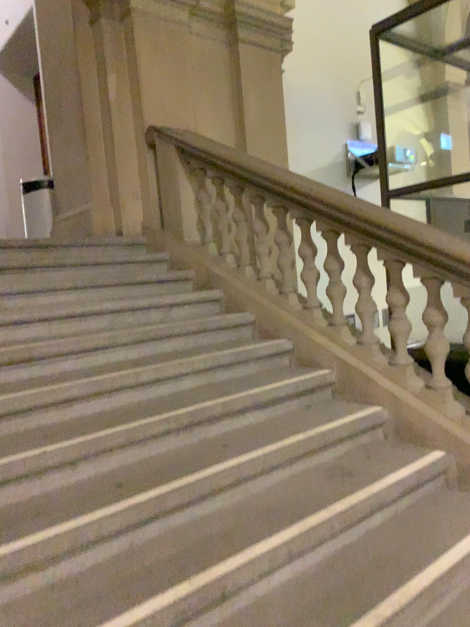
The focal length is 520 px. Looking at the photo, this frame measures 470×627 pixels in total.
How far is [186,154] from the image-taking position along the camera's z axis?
3.81 metres

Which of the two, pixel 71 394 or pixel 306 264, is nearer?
pixel 71 394

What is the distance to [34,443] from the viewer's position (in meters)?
1.90

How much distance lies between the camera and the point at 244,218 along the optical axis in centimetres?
351

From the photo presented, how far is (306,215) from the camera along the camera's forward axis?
3029mm

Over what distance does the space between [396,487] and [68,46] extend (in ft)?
13.8

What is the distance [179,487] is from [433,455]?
1.13m

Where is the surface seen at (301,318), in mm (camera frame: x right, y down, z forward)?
(394, 69, 3053)

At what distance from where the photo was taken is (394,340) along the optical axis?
2.69 m

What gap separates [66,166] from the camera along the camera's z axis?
181 inches

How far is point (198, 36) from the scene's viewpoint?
180 inches

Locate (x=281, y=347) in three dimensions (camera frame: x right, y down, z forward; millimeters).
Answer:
(270, 234, 2957)

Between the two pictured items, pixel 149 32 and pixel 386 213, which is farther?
pixel 149 32

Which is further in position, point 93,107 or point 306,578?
point 93,107

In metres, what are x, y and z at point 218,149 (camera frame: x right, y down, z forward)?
(-0.11, -1.07, 3.56)

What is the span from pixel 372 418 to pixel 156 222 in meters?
2.42

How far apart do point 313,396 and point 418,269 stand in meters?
0.82

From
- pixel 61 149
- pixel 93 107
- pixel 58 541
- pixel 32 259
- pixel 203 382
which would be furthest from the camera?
pixel 61 149

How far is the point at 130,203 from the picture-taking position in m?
4.25

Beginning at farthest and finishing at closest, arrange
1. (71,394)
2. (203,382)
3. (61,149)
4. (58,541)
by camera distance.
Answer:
(61,149)
(203,382)
(71,394)
(58,541)

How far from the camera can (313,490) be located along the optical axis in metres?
2.00

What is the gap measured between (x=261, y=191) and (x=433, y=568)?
2327 mm

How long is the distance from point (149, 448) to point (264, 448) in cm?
46
